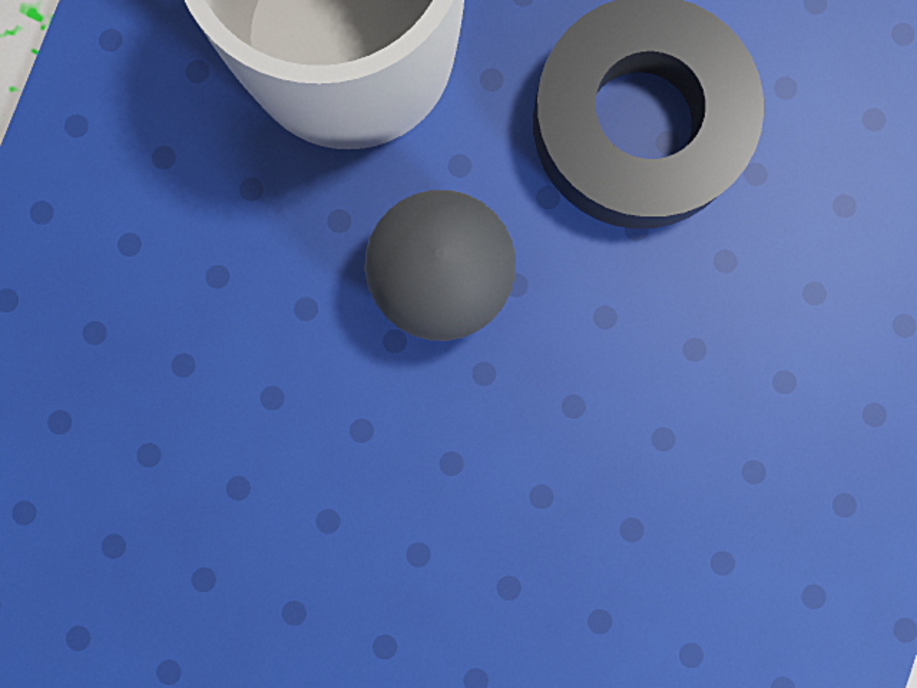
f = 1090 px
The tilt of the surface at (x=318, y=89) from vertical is 1°.
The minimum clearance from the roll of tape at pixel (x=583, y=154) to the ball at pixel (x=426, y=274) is 23 mm.
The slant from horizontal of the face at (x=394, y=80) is 89°.
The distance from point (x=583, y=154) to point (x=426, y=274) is 63 mm.
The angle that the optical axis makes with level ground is 86°.
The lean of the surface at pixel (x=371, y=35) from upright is 90°.
